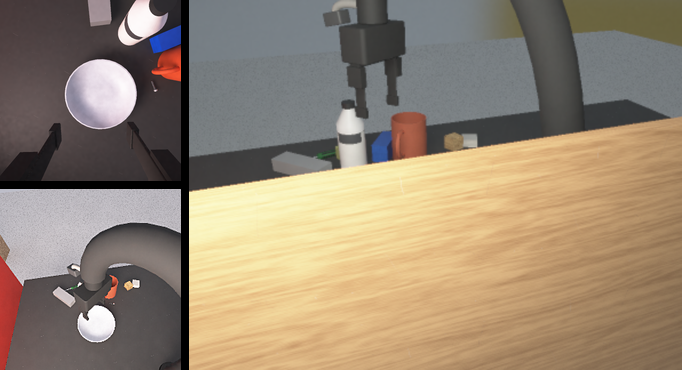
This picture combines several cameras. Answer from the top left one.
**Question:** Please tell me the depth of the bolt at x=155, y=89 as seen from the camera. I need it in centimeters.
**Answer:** Around 33.1 cm.

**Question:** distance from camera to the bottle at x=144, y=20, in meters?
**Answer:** Around 0.185 m.

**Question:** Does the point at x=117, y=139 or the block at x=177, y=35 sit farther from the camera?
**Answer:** The point at x=117, y=139.

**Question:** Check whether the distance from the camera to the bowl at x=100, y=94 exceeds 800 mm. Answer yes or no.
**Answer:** No.

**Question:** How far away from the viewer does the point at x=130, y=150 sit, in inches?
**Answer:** Around 14.9 in.

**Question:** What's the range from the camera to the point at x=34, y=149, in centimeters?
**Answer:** Around 39.0 cm.

